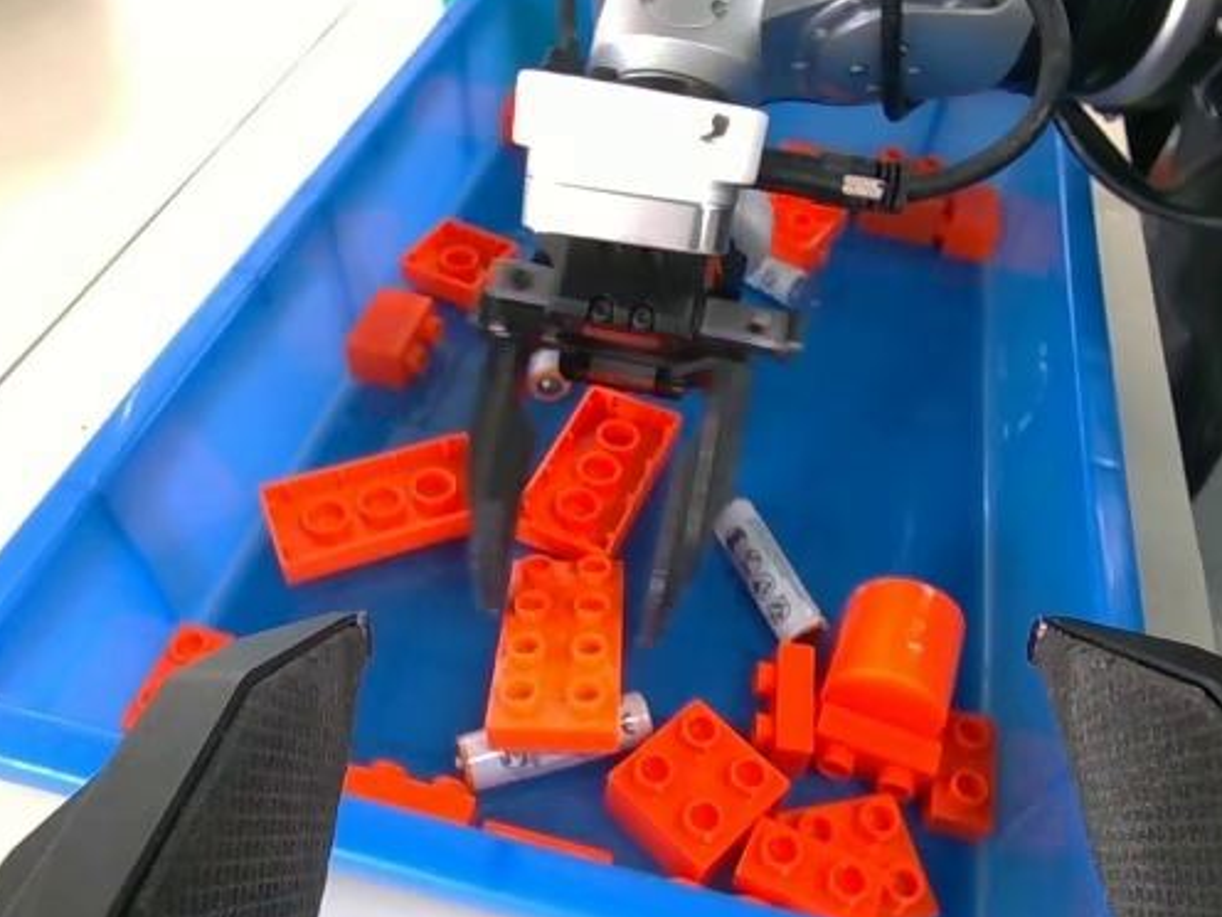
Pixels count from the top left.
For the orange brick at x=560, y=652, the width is 2.9 cm.
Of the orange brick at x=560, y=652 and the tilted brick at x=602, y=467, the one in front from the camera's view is the orange brick.
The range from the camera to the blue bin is 25.2 cm.
